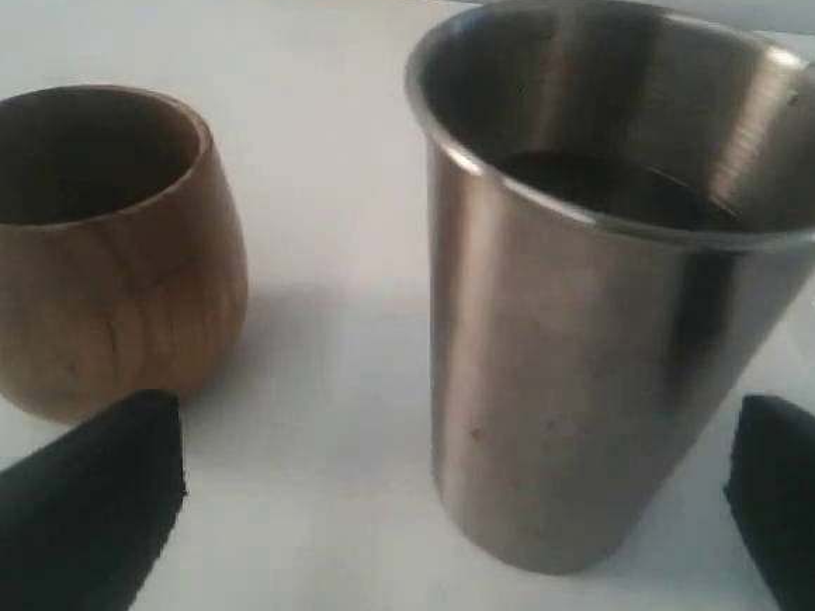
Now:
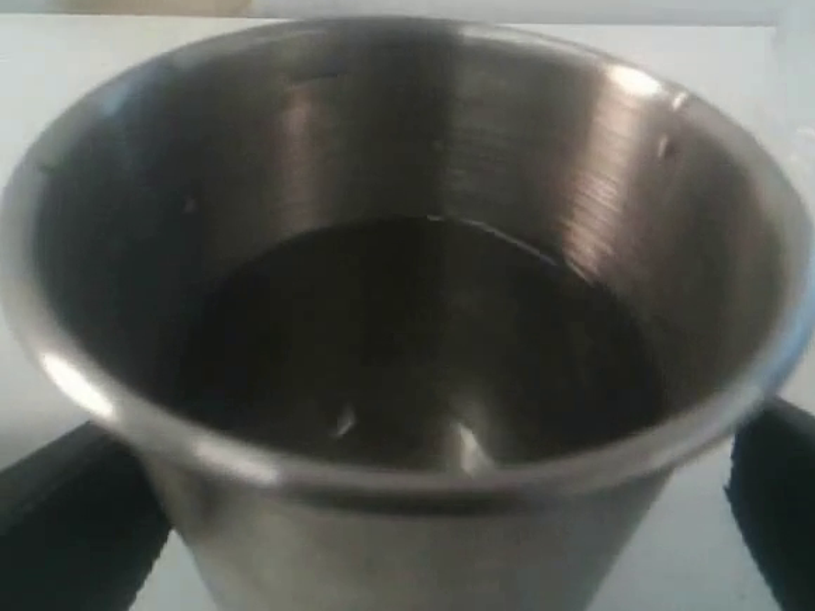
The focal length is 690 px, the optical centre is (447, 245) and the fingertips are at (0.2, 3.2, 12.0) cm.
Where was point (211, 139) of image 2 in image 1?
[499, 65]
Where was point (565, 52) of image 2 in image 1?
[737, 35]
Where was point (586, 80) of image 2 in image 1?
[748, 57]
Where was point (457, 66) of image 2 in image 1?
[658, 40]
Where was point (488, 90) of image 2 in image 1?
[676, 60]
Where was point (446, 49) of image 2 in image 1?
[653, 27]
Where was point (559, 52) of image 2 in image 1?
[733, 35]
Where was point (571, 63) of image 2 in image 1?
[739, 44]
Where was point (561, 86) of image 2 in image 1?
[730, 60]
